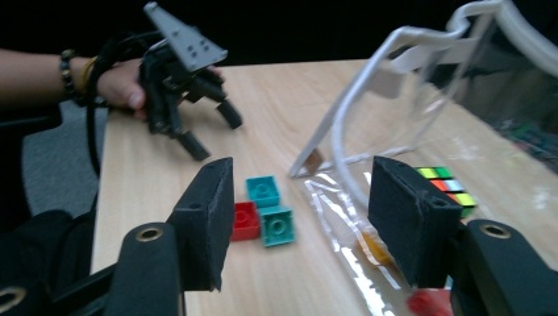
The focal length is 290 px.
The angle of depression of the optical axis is 43 degrees.
